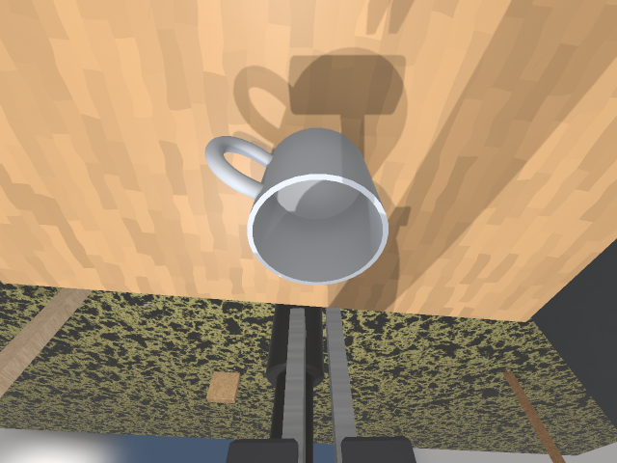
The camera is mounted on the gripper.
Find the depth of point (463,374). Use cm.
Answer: Around 226.4 centimeters.
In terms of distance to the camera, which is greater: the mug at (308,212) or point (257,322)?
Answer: Point (257,322).
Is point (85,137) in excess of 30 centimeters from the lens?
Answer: No.
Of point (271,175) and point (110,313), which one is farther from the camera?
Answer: Point (110,313).
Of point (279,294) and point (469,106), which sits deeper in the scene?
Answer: Point (279,294).
